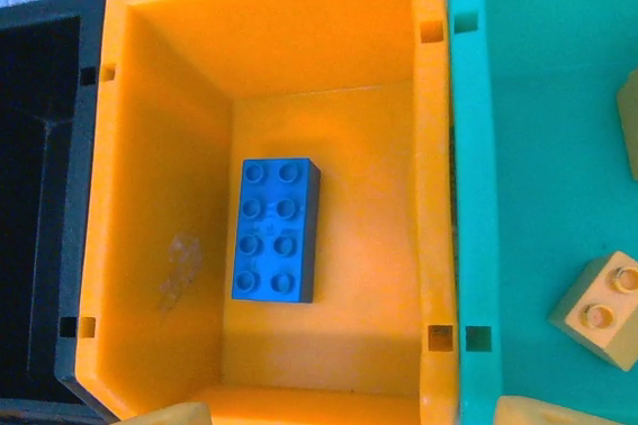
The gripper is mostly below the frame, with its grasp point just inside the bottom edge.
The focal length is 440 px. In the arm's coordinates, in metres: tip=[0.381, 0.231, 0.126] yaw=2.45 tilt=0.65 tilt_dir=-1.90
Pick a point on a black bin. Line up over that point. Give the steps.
Black bin: pixel (36, 187)
Where the gripper would land: (412, 370)
Offset right in the picture: about -0.209 m
Offset up in the picture: about 0.102 m
Picture right, in the arm's axes = (cos(yaw), sin(yaw)) = (cos(2.45), sin(2.45)) = (-0.770, 0.638)
Picture up, in the arm's axes = (-sin(yaw), cos(yaw)) = (-0.638, -0.770)
Move = offset right * picture right + offset up * picture up = -0.209 * (-0.770, 0.638) + 0.102 * (-0.638, -0.770) = (0.096, -0.212) m
Goal = tip + move = (0.381, 0.231) + (0.096, -0.212) = (0.477, 0.019) m
Distance to move = sqrt(0.096^2 + (-0.212)^2) = 0.233 m
Lined up already (within 0.02 m)? 0.233 >= 0.02, so no
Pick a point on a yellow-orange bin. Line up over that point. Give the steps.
Yellow-orange bin: pixel (156, 187)
Where the gripper would land: (412, 370)
Offset right in the picture: about -0.087 m
Offset up in the picture: about 0.074 m
Picture right, in the arm's axes = (cos(yaw), sin(yaw)) = (cos(2.45), sin(2.45)) = (-0.770, 0.638)
Picture up, in the arm's axes = (-sin(yaw), cos(yaw)) = (-0.638, -0.770)
Move = offset right * picture right + offset up * picture up = -0.087 * (-0.770, 0.638) + 0.074 * (-0.638, -0.770) = (0.020, -0.112) m
Goal = tip + move = (0.381, 0.231) + (0.020, -0.112) = (0.401, 0.119) m
Distance to move = sqrt(0.020^2 + (-0.112)^2) = 0.114 m
Lined up already (within 0.02 m)? 0.114 >= 0.02, so no
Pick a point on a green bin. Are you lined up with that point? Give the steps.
Green bin: pixel (528, 154)
Where the gripper would land: (412, 370)
Offset right in the picture: about 0.055 m
Offset up in the picture: about 0.092 m
Picture right, in the arm's axes = (cos(yaw), sin(yaw)) = (cos(2.45), sin(2.45)) = (-0.770, 0.638)
Picture up, in the arm's axes = (-sin(yaw), cos(yaw)) = (-0.638, -0.770)
Move = offset right * picture right + offset up * picture up = 0.055 * (-0.770, 0.638) + 0.092 * (-0.638, -0.770) = (-0.101, -0.036) m
Goal = tip + move = (0.381, 0.231) + (-0.101, -0.036) = (0.280, 0.195) m
Distance to move = sqrt((-0.101)^2 + (-0.036)^2) = 0.107 m
Lined up (within 0.02 m)? 0.107 >= 0.02, so no
